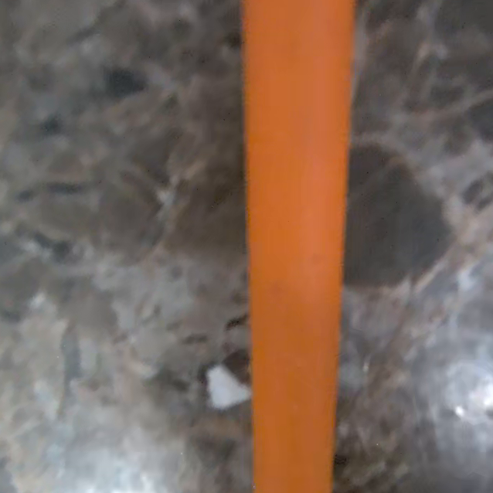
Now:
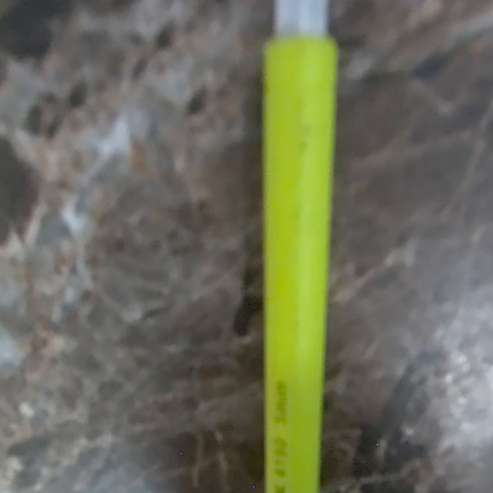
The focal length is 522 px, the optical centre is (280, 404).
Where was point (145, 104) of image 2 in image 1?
out of view
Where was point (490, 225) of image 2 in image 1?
out of view
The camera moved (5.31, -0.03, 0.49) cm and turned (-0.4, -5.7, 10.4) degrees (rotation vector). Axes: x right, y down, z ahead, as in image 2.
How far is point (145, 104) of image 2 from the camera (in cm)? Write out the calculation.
Same point in image 1: out of view, so can't triangulate
Depth by eye: about 5.7 cm
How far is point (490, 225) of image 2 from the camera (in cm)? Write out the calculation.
Same point in image 1: out of view, so can't triangulate
Depth by eye: about 6.1 cm
